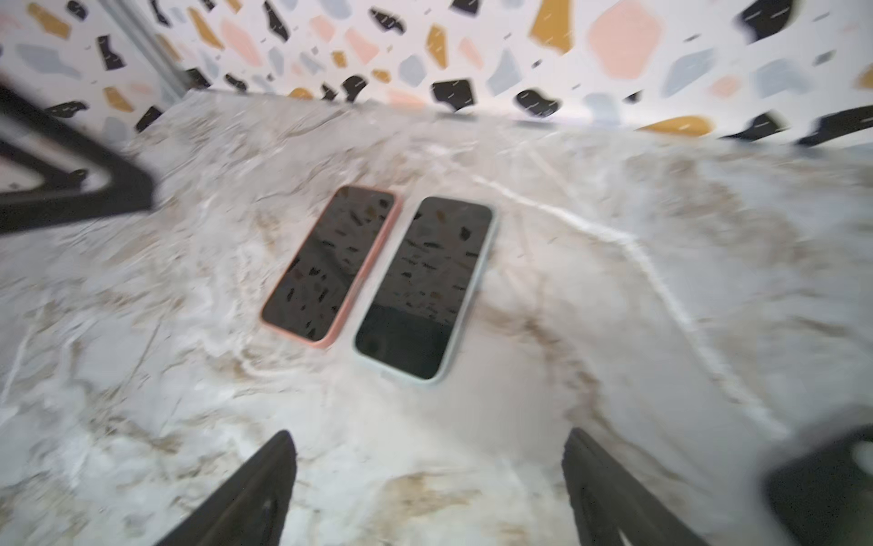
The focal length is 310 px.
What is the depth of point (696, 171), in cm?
25.5
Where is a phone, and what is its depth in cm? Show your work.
Location: (410, 326)
Endpoints: (393, 371), (464, 201)
Size in pixels = √((464 − 393)² + (371 − 201)²) = 184 px
Actual size ≈ 14.4 cm
Depth = focal length × actual size ÷ size in pixels = 310 × 14.4 ÷ 184 = 24.3 cm
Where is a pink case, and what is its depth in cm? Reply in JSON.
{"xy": [332, 334], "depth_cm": 23.4}
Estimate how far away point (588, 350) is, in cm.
20.1
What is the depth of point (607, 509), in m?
0.073
